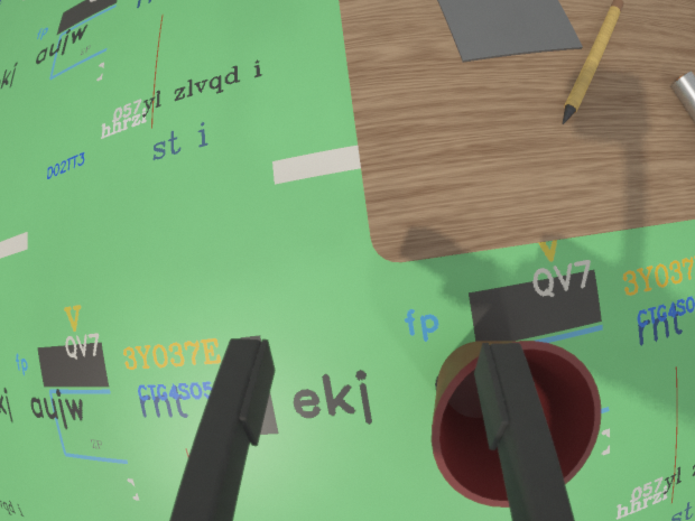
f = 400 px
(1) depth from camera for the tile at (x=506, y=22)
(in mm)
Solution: Close to 216 millimeters.
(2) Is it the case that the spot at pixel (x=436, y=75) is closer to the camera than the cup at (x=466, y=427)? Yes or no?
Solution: No.
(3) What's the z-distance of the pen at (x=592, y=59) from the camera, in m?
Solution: Looks like 0.200 meters.
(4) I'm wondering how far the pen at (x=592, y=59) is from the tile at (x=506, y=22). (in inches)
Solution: I'd say 2.5 inches.
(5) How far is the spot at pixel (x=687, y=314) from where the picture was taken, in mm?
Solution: About 189 millimeters from the camera.
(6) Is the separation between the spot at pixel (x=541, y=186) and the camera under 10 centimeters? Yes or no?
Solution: No.
